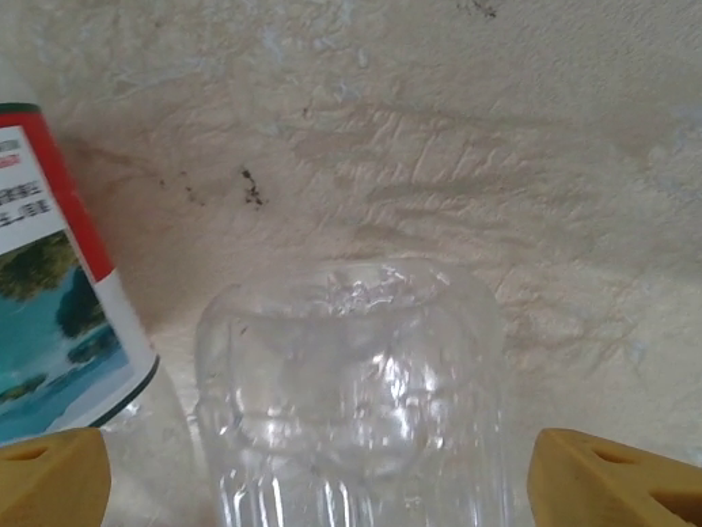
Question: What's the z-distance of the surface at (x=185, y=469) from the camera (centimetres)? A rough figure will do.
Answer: The estimated depth of the surface at (x=185, y=469) from the camera is 16 cm.

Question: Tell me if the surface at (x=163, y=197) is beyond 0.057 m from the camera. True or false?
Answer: true

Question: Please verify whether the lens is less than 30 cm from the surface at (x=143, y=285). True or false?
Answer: true

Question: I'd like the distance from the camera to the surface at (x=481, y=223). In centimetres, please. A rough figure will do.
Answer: The surface at (x=481, y=223) lies at roughly 13 cm from the camera.

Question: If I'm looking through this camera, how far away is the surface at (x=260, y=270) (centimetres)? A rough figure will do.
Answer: The camera is separated from the surface at (x=260, y=270) by 14 cm.

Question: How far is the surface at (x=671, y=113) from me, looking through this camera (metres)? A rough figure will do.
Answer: From the lens, the surface at (x=671, y=113) is about 0.12 m away.

